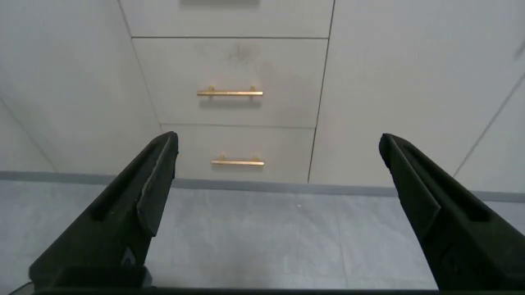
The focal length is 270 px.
Give an estimate of the overall length of the drawer seen at (189, 65).
(a) 0.430 m
(b) 0.864 m
a
How much distance separates the camera from the handle seen at (210, 93)?
(a) 1.362 m
(b) 0.666 m
b
